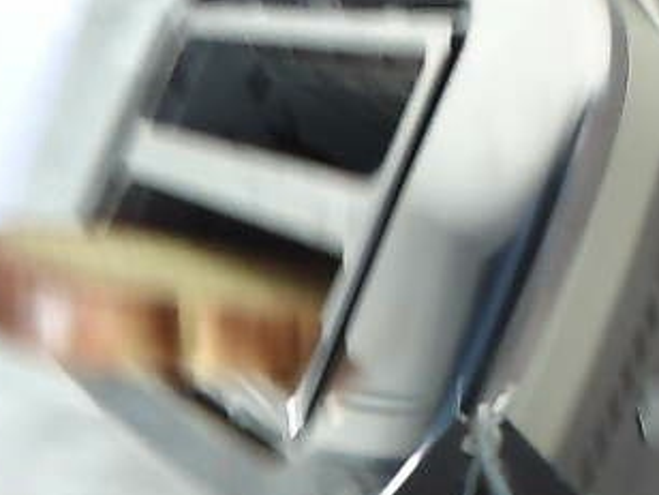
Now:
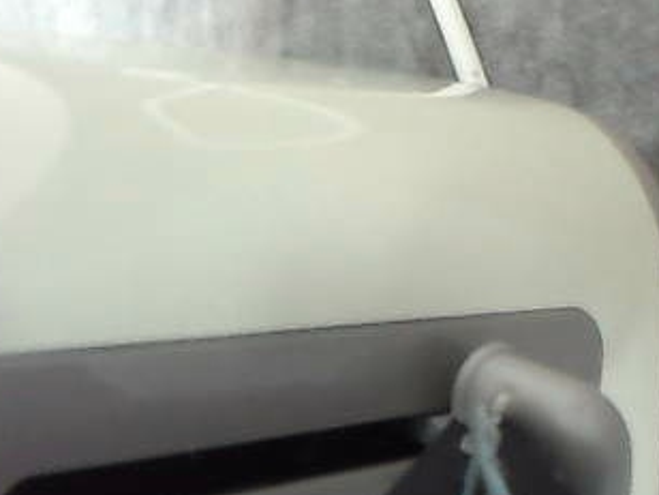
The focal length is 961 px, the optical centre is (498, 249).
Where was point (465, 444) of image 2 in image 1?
on the gripper
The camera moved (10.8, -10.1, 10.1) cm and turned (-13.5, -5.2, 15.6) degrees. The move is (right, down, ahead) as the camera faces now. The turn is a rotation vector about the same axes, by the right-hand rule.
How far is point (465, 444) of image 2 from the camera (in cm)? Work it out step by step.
Match in image 1: it moves with the camera, so can't triangulate
Depth ≈ 11.8 cm
